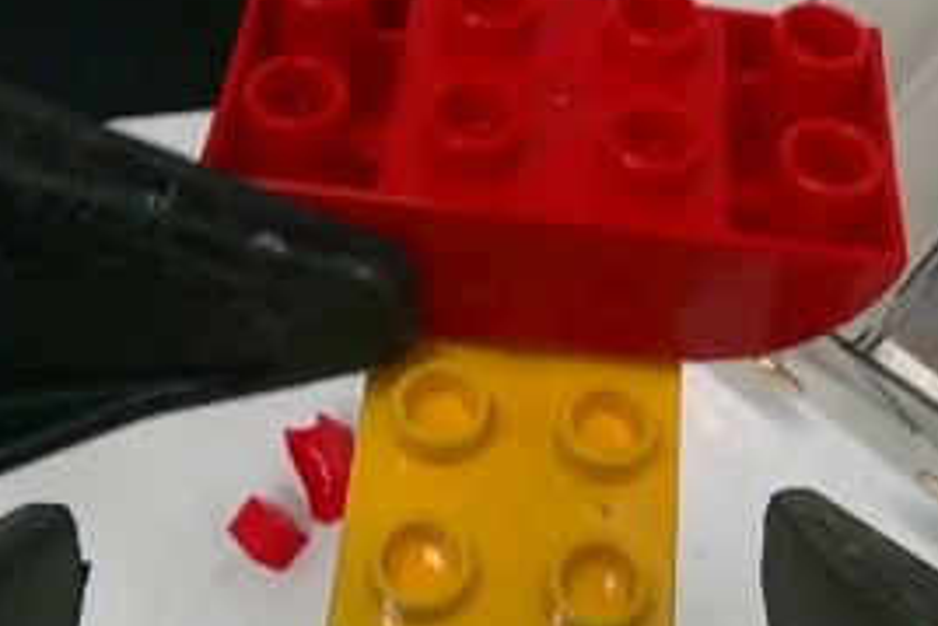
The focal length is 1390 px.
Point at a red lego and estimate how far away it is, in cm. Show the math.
Location: (645, 176)
Opposite edges: (214, 119), (899, 204)
Apparent size = √((899 - 214)² + (204 - 119)²) = 690 px
Real size ≈ 6.3 cm
Depth = focal length × real size / apparent size = 1390 × 6.3 / 690 = 12.7 cm
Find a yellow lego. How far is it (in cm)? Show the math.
Location: (512, 512)
Opposite edges: (347, 524), (675, 554)
Apparent size = √((675 - 347)² + (554 - 524)²) = 329 px
Real size ≈ 3.0 cm
Depth = focal length × real size / apparent size = 1390 × 3.0 / 329 = 12.7 cm
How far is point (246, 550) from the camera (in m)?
0.467
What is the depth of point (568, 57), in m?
0.134
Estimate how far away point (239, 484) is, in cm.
49.8
